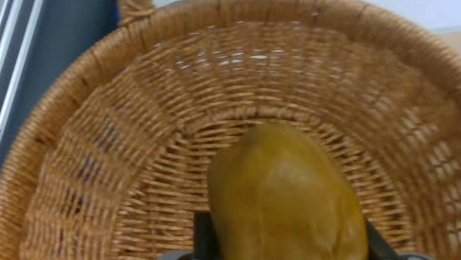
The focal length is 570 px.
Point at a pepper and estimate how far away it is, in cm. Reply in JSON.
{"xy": [288, 224], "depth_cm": 14.6}
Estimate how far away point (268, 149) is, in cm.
15.9
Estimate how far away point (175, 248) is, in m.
0.341
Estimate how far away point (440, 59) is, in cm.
28.0
